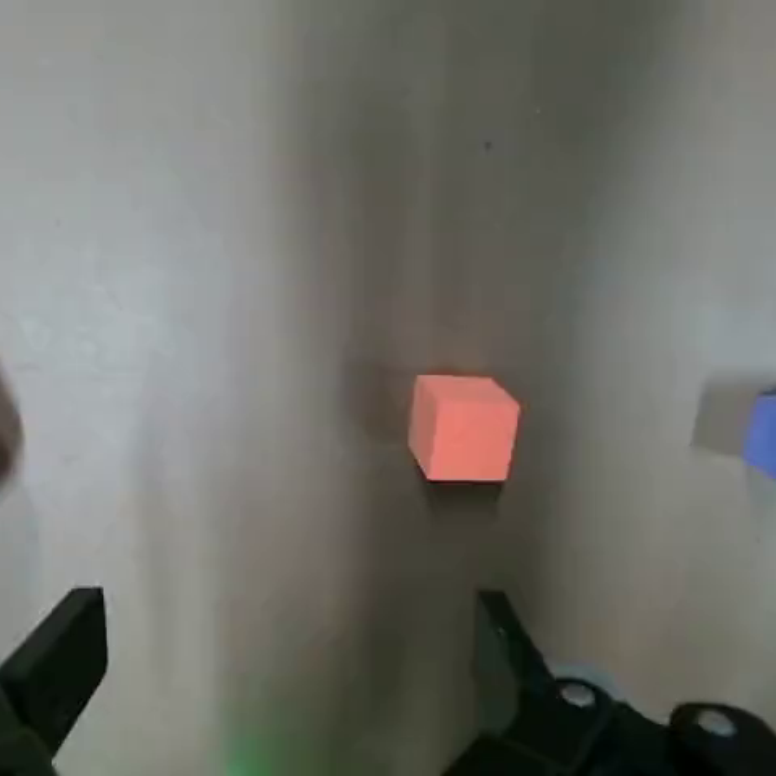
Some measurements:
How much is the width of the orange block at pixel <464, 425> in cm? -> about 8.1 cm
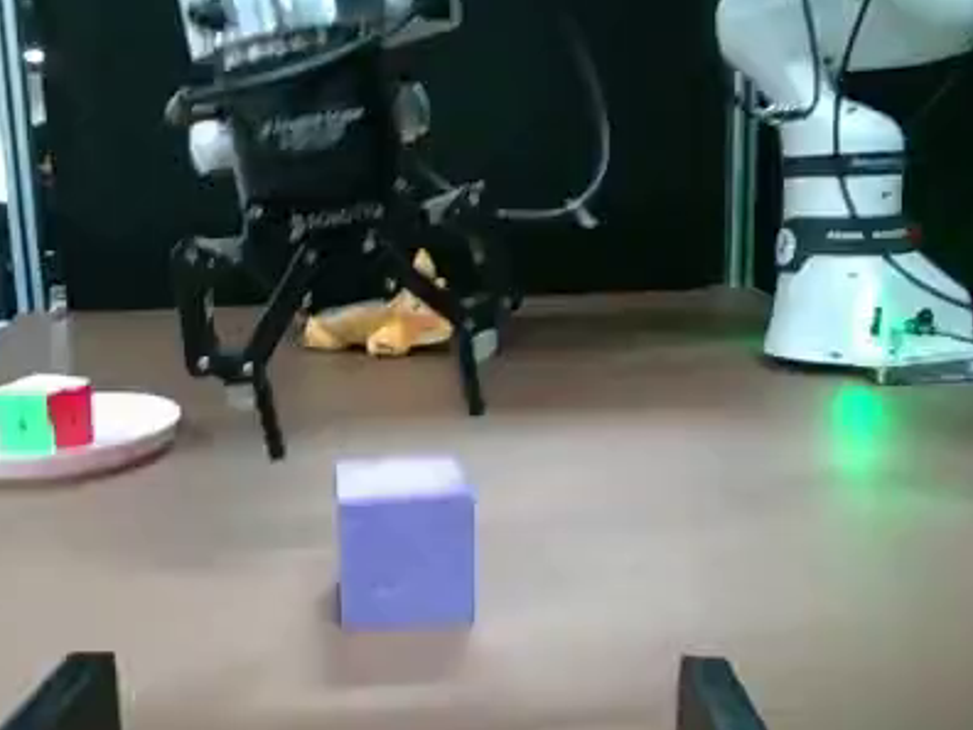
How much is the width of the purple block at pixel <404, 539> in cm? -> about 6.0 cm
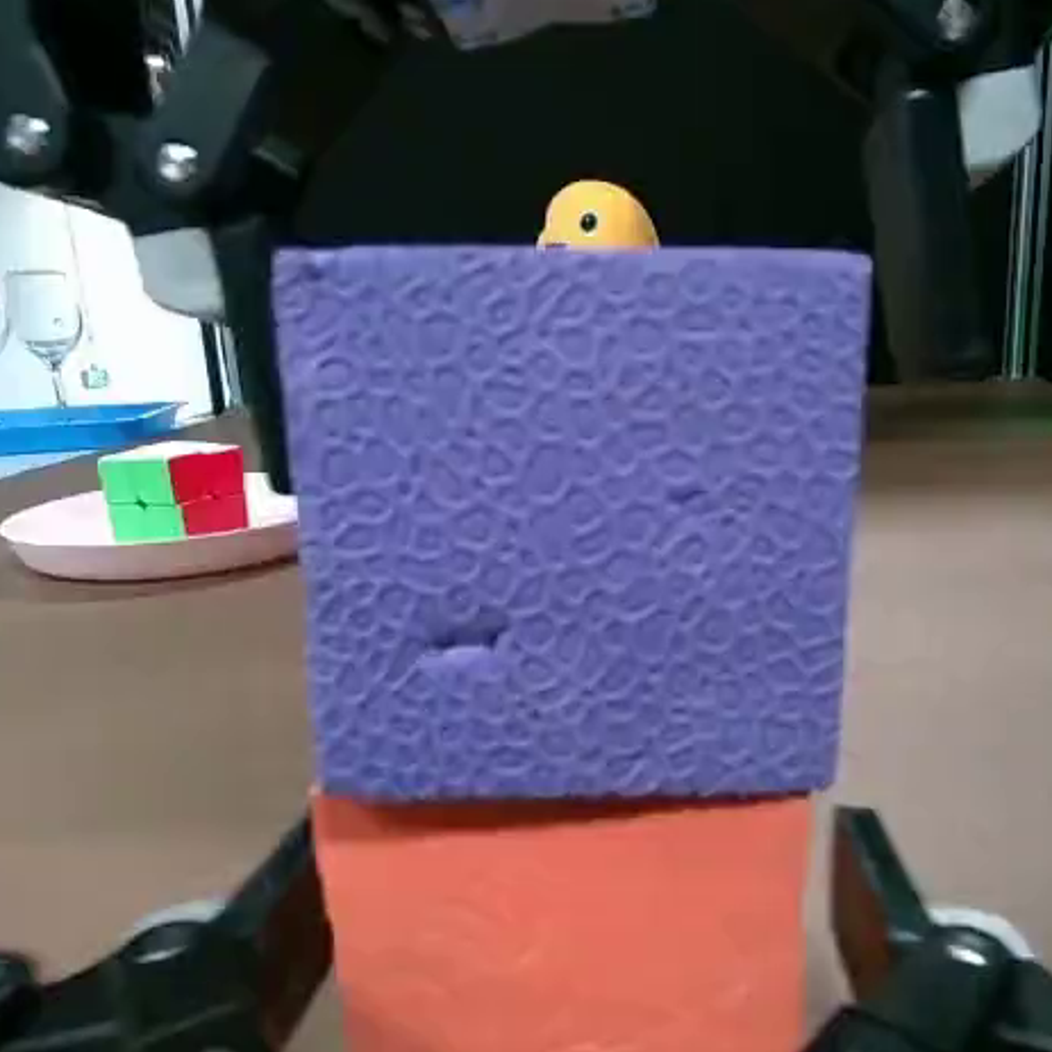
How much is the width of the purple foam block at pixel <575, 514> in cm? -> about 6.0 cm
